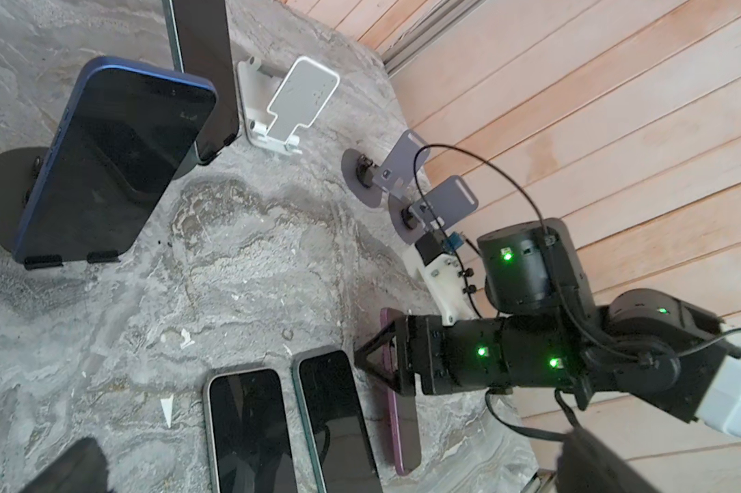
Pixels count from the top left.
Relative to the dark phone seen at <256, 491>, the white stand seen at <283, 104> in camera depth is farther.
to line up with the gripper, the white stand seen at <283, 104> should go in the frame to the right.
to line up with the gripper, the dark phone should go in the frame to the right.
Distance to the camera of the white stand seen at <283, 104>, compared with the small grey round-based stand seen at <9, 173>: farther.
